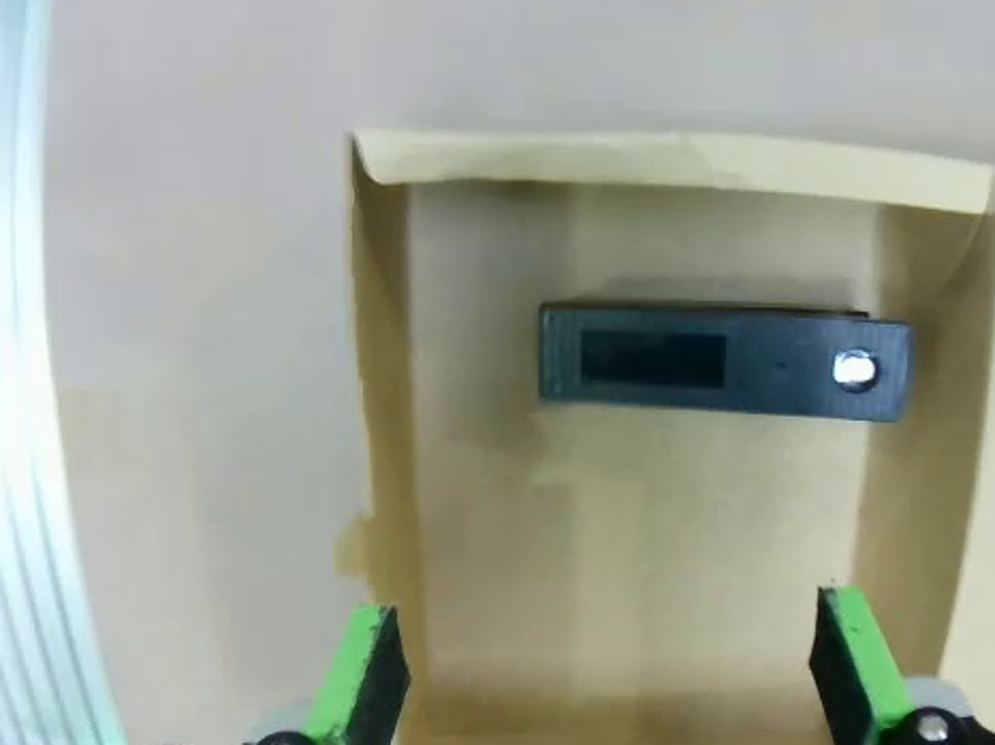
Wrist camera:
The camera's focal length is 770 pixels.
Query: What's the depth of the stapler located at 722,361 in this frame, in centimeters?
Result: around 25.5 centimeters
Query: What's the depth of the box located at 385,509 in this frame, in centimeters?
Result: around 24.2 centimeters
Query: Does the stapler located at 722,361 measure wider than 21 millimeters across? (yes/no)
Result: yes
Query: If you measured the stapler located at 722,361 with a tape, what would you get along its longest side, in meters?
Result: around 0.129 meters
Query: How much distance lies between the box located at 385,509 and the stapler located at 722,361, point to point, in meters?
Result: around 0.121 meters
